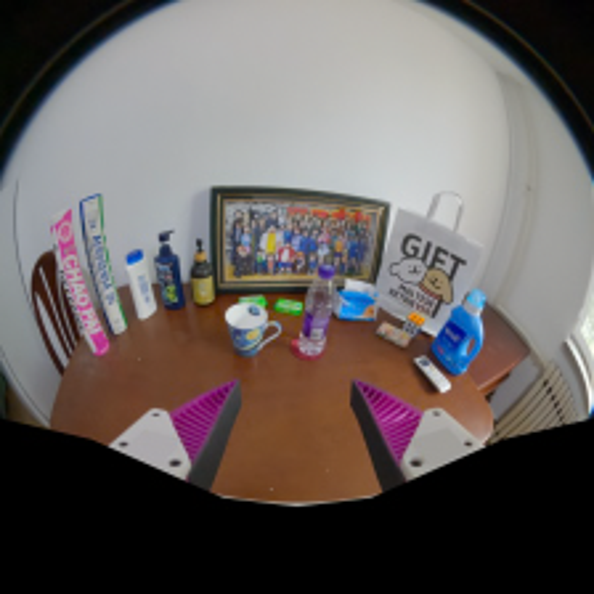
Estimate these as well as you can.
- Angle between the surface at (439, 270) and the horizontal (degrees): 89
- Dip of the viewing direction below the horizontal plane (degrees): 33
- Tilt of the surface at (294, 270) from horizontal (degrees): 80
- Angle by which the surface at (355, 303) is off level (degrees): 68
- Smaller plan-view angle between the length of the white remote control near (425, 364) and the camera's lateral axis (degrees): 72
